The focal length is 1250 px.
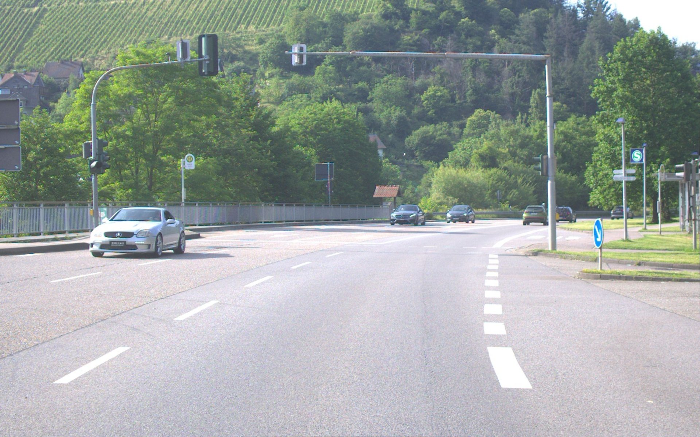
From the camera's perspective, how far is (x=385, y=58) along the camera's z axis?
125 feet

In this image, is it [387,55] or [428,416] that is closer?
[428,416]

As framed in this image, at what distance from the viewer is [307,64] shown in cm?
3848

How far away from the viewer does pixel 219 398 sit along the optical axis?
9627 mm

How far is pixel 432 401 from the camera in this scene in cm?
972

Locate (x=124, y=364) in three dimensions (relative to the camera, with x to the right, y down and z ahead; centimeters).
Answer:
(-206, 138, 1151)

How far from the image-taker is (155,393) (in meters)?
9.87

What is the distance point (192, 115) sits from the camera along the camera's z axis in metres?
69.8

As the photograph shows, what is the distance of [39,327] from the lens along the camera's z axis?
47.8 ft

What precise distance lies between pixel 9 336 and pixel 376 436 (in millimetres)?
6513

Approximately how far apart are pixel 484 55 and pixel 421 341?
81.8ft

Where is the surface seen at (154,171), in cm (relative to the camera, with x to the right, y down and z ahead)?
(-1117, -243, 7208)

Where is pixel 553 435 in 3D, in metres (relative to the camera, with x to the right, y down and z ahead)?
(1.39, 1.48, 8.41)

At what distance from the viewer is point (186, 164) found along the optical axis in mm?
68426

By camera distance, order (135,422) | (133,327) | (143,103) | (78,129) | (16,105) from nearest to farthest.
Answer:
(135,422) < (133,327) < (16,105) < (78,129) < (143,103)

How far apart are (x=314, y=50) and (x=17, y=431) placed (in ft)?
102

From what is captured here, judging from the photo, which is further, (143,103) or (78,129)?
(143,103)

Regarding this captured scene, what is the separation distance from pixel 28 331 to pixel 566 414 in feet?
23.5

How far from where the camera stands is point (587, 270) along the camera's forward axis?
99.1ft

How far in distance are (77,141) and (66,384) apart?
1941 inches

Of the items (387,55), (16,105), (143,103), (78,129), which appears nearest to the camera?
(387,55)

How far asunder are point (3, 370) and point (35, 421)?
8.73ft
